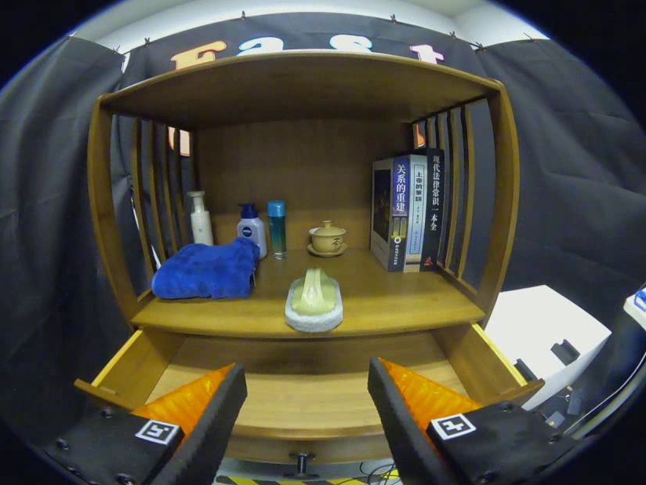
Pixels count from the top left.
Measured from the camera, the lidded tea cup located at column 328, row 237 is 56.2cm away.
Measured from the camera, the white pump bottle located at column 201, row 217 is 53.4cm away.
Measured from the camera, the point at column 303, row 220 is 63.8cm away.
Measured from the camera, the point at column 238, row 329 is 30.5cm away.
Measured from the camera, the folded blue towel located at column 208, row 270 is 36.9cm away.
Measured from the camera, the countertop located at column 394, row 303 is 37.0cm away.
